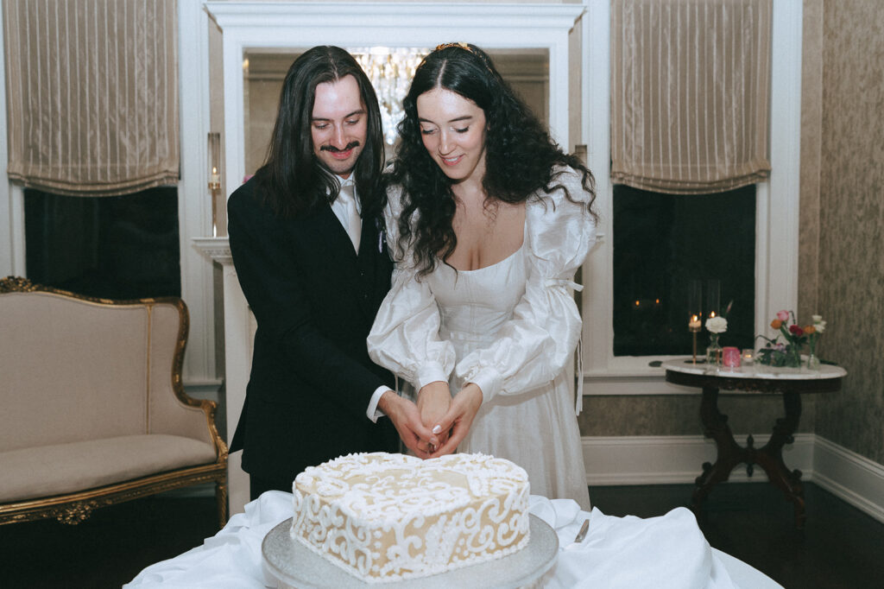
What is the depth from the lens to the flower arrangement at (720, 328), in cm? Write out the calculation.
Edge pixels: (730, 300), (717, 364)
Physical size parallel to the image plane ≈ 32.3 cm
Size in the image = √((730 - 717)² + (364 - 300)²) = 65 px
Focal length ≈ 700 px
Distance from the camera = focal length · physical size / size in the image = 700 · 32.3 / 65 = 347.8 cm
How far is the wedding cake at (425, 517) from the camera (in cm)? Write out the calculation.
Edge pixels: (292, 519), (528, 522)
Physical size parallel to the image plane ≈ 29.6 cm
Size in the image = √((528 - 292)² + (522 - 519)²) = 236 px
Distance from the camera = focal length · physical size / size in the image = 700 · 29.6 / 236 = 87.8 cm
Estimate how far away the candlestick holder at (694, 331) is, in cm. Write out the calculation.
Edge pixels: (695, 314), (695, 364)
Physical size parallel to the image plane ≈ 24.9 cm
Size in the image = 364 - 314 = 50 px
Distance from the camera = focal length · physical size / size in the image = 700 · 24.9 / 50 = 348.6 cm
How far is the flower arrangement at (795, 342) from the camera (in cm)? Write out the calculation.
Edge pixels: (757, 337), (820, 337)
Physical size parallel to the image plane ≈ 30.2 cm
Size in the image = 820 - 757 = 63 px
Distance from the camera = focal length · physical size / size in the image = 700 · 30.2 / 63 = 335.6 cm
